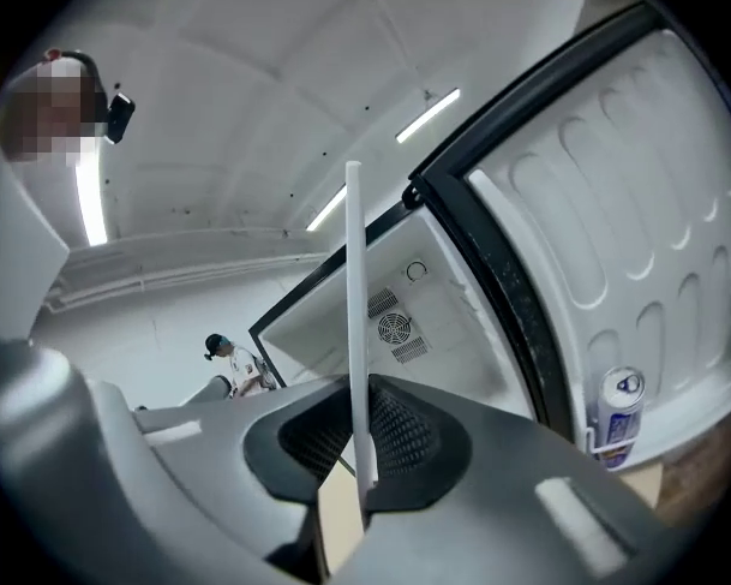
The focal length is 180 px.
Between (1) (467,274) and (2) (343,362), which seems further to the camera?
(2) (343,362)

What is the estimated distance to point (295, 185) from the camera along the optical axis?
3.208 metres

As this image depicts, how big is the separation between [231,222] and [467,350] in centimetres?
414.2

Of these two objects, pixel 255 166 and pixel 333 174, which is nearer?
pixel 255 166

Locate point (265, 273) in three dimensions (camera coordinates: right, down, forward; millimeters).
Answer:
(-2170, -419, 3655)

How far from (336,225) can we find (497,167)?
187.29 inches

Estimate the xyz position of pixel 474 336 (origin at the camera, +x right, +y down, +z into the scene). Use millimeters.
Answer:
(257, 105, 381)

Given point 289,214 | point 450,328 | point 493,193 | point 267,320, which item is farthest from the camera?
point 289,214

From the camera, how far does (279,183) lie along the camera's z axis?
2909 millimetres

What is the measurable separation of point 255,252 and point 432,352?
3802mm

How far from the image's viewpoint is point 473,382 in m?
0.390

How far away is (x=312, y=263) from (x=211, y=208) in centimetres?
281.8

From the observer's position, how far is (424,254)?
41.1cm

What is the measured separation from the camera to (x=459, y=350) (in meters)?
0.402

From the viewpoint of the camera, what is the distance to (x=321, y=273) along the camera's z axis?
263 mm

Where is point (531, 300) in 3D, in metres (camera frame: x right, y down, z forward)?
(0.146, 0.007, 0.127)

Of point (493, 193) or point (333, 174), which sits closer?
point (493, 193)

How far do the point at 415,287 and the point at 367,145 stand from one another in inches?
157.33

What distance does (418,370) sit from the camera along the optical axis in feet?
1.463

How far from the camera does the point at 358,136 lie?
280.7 cm

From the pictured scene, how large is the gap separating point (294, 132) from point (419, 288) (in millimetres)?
3230

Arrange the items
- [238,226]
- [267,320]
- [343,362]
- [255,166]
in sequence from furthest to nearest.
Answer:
1. [238,226]
2. [255,166]
3. [343,362]
4. [267,320]

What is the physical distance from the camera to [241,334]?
2743 mm
